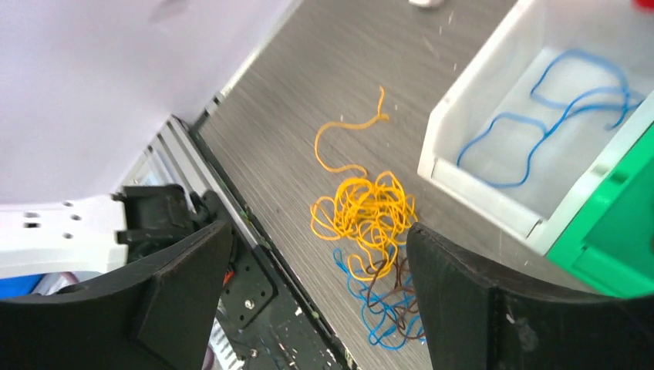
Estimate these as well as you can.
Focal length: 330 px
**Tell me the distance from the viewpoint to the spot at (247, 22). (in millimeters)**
587

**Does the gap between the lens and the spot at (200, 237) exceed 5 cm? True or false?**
True

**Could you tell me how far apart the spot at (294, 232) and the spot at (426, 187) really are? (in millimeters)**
162

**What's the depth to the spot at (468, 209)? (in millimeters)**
307

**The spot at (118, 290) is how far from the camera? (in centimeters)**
7.3

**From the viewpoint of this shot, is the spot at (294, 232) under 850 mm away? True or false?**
True

